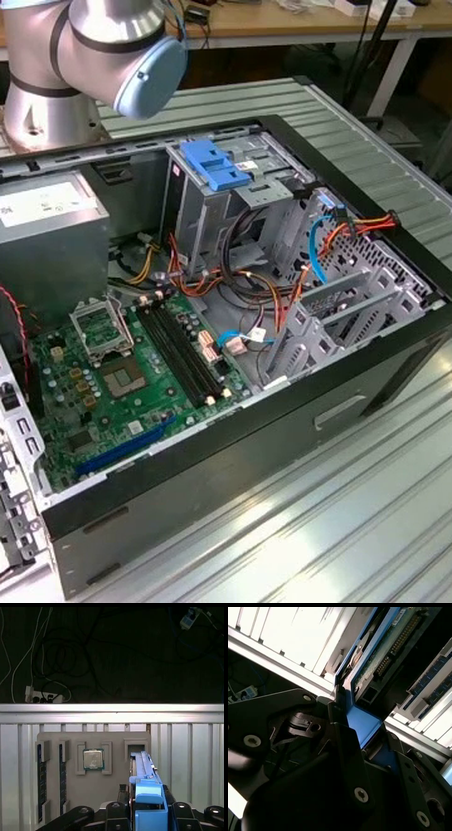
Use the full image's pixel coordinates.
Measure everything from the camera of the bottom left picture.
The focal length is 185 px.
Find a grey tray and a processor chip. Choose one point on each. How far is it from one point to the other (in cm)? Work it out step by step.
Grey tray: at (111, 787), depth: about 33.8 cm
Processor chip: at (93, 759), depth: about 32.5 cm
Gap across the image: about 6.2 cm
Depth gap = 33.8 - 32.5 = 1.3 cm
Distance = sqrt(gap across the image^2 + depth gap^2) = sqrt(6.2^2 + 1.3^2) = 6.3 cm
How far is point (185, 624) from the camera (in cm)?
117.6
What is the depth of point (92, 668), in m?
1.169
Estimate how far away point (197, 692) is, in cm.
120.5
